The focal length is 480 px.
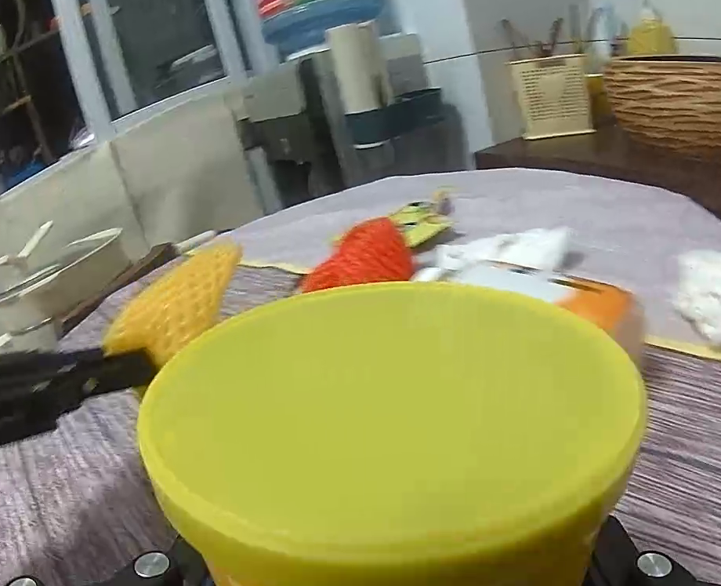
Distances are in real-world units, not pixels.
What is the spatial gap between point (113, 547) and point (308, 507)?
25.3 centimetres

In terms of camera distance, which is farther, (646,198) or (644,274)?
(646,198)

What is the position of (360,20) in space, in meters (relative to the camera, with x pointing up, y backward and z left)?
(0.576, -0.901, 0.011)

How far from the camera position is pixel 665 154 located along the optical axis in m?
0.572

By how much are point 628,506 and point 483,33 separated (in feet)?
2.853

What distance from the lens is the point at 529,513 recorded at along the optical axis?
0.150 ft

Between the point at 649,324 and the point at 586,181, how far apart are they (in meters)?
0.310

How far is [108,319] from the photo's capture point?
56.3 cm

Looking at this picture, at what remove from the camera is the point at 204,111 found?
3.526 feet

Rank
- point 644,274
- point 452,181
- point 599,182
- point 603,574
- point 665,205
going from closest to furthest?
point 603,574 < point 644,274 < point 665,205 < point 599,182 < point 452,181

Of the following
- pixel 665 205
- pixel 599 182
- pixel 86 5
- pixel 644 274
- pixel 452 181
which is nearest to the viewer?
pixel 644 274

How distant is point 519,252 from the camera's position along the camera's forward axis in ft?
1.204

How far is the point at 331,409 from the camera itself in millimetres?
67

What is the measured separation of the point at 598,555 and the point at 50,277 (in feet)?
2.619

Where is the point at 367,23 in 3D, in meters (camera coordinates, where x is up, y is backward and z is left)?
(0.472, -0.750, -0.003)

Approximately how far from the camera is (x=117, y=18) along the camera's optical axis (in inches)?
37.32

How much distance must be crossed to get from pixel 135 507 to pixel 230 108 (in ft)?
3.436

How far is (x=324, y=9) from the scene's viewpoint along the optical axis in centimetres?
85.0

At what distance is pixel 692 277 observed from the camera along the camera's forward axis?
10.29 inches

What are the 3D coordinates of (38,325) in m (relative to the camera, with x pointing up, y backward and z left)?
(-0.036, -0.664, 0.531)

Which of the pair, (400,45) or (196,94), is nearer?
(400,45)

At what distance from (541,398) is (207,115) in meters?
1.182
